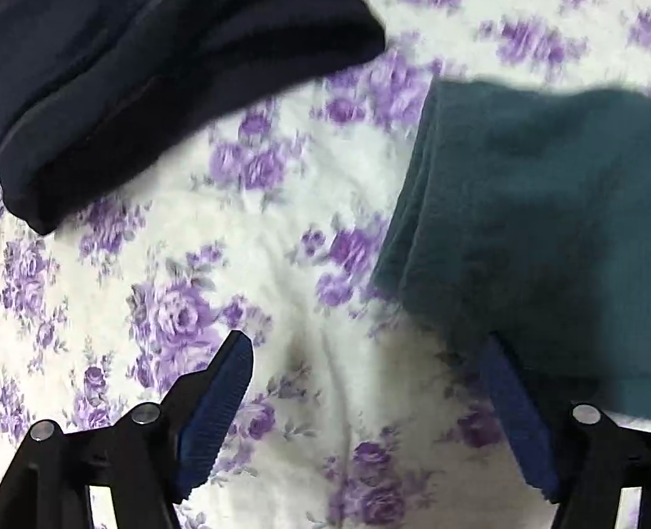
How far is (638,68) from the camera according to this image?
6.07 inches

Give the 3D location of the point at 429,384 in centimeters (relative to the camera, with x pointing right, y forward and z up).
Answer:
(4.2, 15.2, -5.1)

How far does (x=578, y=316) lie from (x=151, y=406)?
0.489 ft

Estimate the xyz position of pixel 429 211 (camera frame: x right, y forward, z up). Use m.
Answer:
(0.040, 0.143, 0.020)

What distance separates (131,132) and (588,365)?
0.775ft

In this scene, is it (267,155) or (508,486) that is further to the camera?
(267,155)

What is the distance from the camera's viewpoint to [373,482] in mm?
148

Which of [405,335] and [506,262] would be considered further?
[405,335]

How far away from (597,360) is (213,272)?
6.59 inches

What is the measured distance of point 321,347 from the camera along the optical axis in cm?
16.2

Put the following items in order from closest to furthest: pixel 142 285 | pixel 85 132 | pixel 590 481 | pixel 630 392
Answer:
1. pixel 590 481
2. pixel 630 392
3. pixel 85 132
4. pixel 142 285

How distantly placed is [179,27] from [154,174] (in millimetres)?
81

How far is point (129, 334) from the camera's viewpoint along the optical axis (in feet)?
0.566

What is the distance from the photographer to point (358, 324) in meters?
0.164

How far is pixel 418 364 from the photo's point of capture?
6.11 inches

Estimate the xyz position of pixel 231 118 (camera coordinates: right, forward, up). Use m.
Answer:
(-0.049, 0.183, 0.073)

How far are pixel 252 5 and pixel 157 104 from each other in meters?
0.067

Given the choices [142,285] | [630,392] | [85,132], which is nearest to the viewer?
[630,392]

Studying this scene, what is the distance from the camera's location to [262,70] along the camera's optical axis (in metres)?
0.174

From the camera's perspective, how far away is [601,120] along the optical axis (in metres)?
0.138

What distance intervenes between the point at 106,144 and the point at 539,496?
26.5cm

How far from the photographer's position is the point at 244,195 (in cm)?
17.4

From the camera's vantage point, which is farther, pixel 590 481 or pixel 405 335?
pixel 405 335
